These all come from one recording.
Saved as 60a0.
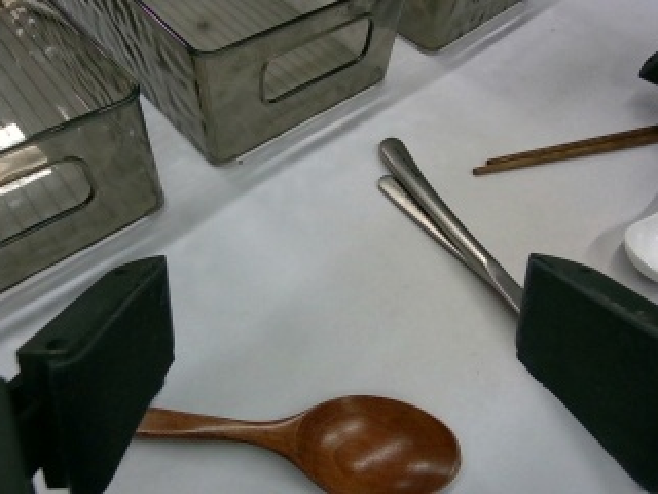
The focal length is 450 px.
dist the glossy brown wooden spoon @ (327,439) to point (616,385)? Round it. 13 centimetres
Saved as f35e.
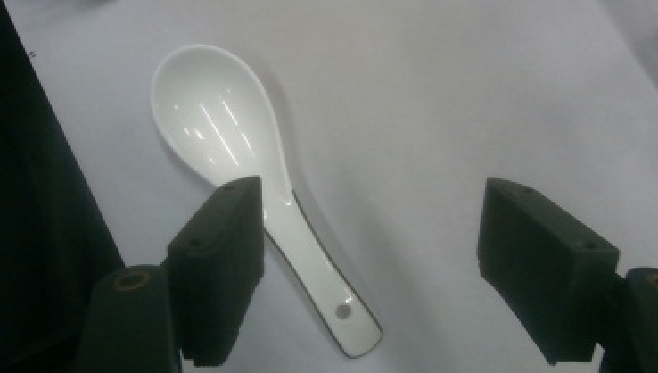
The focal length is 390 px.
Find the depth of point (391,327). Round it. 15 centimetres
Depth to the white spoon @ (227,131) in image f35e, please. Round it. 15 centimetres
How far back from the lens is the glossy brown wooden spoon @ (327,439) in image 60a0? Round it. 18 centimetres
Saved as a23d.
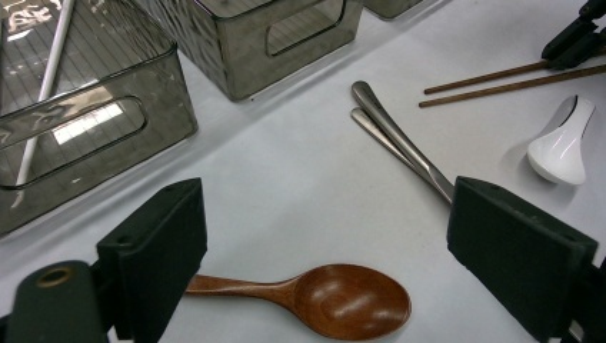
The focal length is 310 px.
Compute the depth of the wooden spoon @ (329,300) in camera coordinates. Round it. 18 centimetres
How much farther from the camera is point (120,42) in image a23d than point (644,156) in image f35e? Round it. 12 centimetres
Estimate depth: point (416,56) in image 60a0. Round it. 35 centimetres
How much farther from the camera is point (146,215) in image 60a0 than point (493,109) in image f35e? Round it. 7 centimetres
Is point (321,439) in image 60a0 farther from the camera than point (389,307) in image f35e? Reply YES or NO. YES
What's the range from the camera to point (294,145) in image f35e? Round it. 16 centimetres
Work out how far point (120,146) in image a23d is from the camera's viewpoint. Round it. 20 centimetres
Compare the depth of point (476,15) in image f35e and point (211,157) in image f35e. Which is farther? Point (476,15) in image f35e
